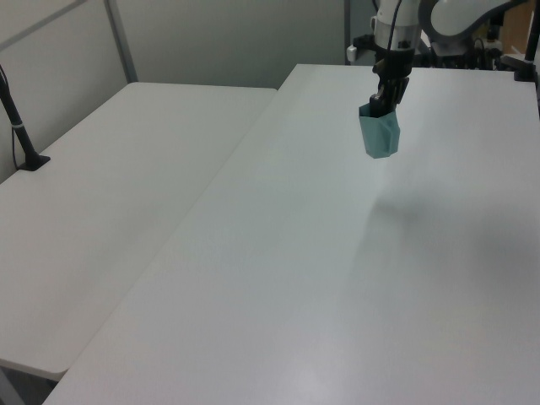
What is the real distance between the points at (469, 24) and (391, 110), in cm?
29.5
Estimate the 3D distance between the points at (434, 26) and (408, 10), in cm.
10.3
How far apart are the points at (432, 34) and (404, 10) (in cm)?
9.8
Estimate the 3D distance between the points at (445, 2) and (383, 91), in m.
0.245
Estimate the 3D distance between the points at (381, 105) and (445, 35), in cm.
21.7
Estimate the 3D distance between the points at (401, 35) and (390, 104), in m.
0.159
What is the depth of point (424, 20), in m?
0.868
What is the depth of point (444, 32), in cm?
85.8
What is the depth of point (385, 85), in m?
1.043
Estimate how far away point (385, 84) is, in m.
1.042
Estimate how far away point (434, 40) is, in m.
0.893
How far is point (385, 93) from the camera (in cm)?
106.0
